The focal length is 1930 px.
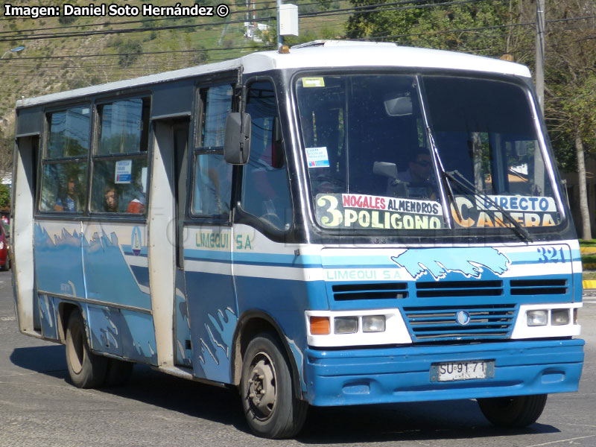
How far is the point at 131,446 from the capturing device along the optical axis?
43.7 ft

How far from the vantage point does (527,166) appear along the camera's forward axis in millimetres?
14382

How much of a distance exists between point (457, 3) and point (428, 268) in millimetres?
43647

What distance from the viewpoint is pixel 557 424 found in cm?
1493

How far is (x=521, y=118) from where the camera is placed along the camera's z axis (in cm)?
1466

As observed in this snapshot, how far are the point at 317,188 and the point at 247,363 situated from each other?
160cm

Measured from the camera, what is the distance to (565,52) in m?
61.7

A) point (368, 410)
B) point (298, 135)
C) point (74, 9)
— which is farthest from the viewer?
point (74, 9)

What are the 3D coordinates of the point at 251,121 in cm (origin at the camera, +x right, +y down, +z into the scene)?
(-34, -74, 1391)

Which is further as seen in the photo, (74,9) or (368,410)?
(74,9)

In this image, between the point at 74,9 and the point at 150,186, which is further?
the point at 74,9

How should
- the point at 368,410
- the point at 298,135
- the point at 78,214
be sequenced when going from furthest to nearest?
1. the point at 78,214
2. the point at 368,410
3. the point at 298,135

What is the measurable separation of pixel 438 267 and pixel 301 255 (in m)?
1.00

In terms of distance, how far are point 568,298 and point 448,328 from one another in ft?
3.89

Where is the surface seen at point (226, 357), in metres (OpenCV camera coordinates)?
(-0.53, 1.00, 14.48)

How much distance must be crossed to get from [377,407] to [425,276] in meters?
3.92

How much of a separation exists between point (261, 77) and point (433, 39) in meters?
63.3

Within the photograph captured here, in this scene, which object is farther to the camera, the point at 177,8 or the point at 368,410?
the point at 177,8

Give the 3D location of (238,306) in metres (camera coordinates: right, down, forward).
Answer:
(-0.43, 0.61, 14.11)

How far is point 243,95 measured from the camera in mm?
14072

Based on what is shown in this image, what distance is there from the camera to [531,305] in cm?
1344

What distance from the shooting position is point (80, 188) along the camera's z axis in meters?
19.5

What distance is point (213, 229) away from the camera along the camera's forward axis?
14.8 metres
